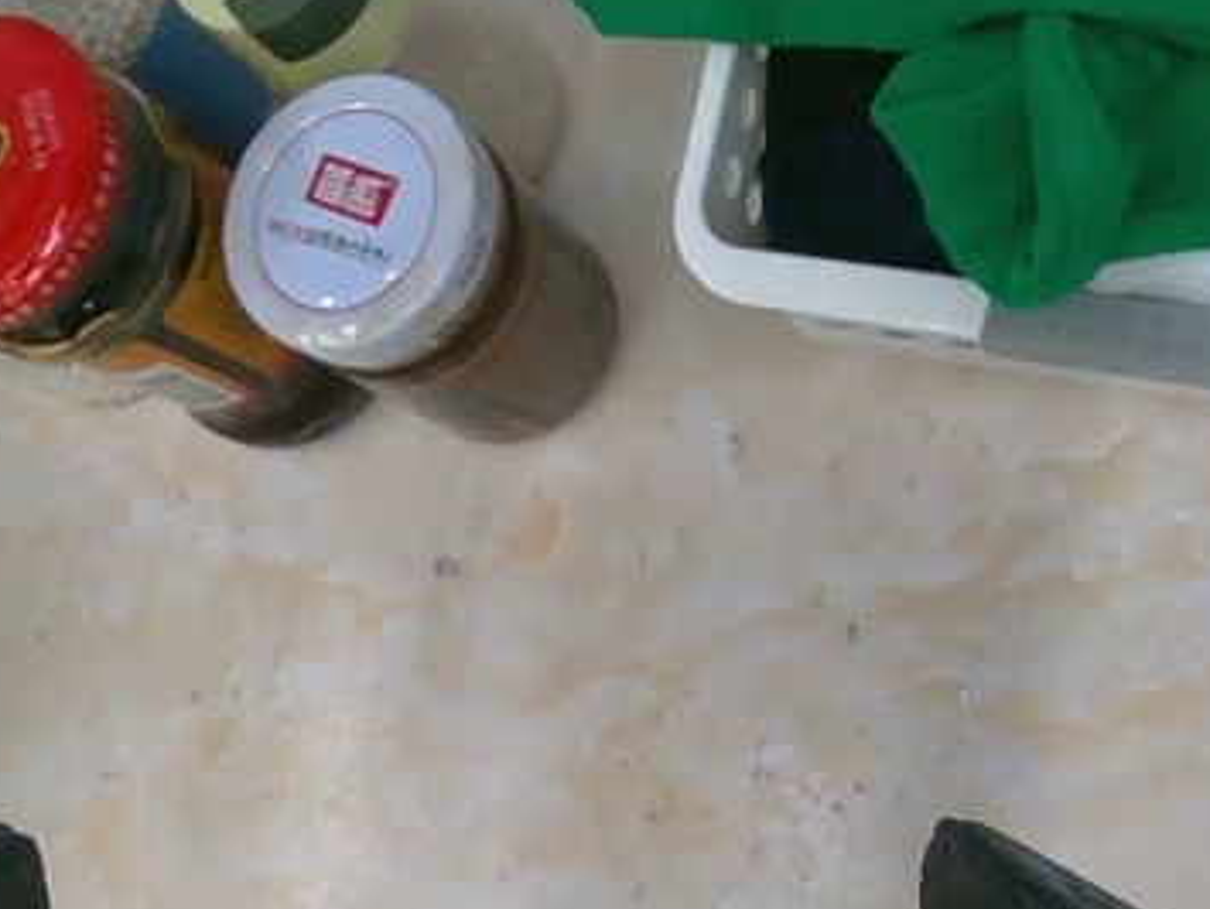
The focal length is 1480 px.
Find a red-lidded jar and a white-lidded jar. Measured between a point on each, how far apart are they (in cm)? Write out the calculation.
Red-lidded jar: pixel (42, 206), depth ≈ 29.3 cm
White-lidded jar: pixel (415, 275), depth ≈ 30.6 cm
Difference in the image plane ≈ 7.4 cm
Depth difference = 30.6 − 29.3 = 1.3 cm
Total distance = √(difference in the image plane² + depth difference²) = √(7.4² + 1.3²) = 7.5 cm
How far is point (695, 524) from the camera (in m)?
0.378
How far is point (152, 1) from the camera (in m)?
0.342
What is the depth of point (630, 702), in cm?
38.1
